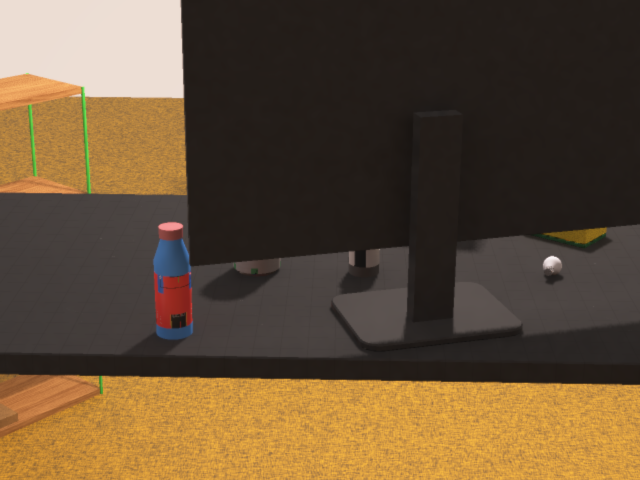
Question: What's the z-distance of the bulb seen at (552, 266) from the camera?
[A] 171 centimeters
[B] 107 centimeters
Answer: A

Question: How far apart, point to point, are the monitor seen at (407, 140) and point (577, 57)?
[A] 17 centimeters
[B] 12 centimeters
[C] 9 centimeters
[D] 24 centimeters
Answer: D

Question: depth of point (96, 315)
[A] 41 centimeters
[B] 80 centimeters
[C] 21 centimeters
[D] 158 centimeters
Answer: D

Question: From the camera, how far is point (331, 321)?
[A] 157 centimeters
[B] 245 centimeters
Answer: A

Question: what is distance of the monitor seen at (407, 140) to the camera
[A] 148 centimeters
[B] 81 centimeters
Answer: A

